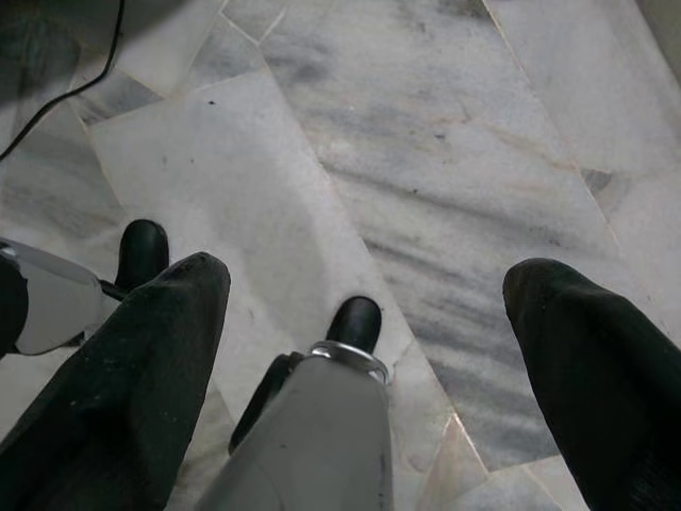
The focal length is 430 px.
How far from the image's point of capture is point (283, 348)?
622mm

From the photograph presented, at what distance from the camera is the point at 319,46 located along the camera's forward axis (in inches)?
24.44

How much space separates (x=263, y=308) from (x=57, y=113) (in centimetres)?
41.5

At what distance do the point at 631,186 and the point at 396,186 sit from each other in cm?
32.9

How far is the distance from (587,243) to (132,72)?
0.698 meters

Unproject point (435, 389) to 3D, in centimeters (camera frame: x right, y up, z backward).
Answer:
(13.5, -19.8, -61.1)

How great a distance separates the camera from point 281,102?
0.623 m

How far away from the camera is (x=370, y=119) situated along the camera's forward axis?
2.030 ft

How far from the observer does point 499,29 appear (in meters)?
0.611

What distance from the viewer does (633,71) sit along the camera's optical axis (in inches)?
23.74

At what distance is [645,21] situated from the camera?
0.602 meters

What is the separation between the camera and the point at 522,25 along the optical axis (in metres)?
0.610

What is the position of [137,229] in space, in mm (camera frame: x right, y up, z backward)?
(-287, 29, -610)

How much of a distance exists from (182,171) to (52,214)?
20.3cm

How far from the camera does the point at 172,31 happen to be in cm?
62.7

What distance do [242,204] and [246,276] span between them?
103 mm

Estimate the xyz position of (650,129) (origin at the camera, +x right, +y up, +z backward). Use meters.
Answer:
(0.434, 0.168, -0.601)

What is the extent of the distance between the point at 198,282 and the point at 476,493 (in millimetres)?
664
